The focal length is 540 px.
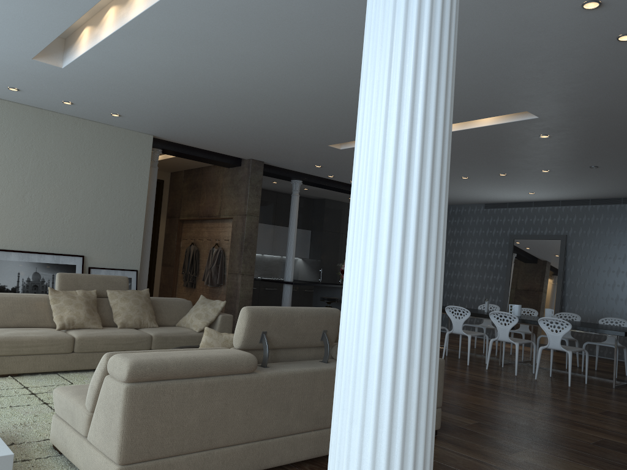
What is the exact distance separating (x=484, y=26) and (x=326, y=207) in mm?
9774

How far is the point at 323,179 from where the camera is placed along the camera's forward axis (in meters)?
10.8

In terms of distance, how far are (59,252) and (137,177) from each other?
4.98ft

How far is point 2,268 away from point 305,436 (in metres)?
5.19

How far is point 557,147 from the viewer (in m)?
6.94

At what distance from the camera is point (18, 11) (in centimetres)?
419

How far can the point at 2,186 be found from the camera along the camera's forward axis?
266 inches

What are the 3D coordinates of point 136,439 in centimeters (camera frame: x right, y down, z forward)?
(-83, 96, 255)

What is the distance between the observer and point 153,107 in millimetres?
6573

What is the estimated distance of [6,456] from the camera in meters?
2.61

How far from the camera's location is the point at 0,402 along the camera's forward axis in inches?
160

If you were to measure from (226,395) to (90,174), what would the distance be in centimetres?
554

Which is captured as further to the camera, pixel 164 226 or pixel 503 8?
pixel 164 226

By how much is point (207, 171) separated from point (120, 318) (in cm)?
487

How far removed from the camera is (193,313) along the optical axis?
6.37 m

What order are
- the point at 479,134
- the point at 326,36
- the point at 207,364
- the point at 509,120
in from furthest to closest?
the point at 479,134 → the point at 509,120 → the point at 326,36 → the point at 207,364

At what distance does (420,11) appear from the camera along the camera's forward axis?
906 mm

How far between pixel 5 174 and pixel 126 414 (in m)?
5.42

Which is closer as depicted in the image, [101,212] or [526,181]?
[101,212]

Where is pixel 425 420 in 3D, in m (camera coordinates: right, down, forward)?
(0.18, 0.30, 0.88)

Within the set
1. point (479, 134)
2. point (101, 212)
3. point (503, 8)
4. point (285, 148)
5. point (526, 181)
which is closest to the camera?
point (503, 8)

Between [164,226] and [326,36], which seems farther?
[164,226]

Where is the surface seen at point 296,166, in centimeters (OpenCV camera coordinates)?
(-31, -121, 965)
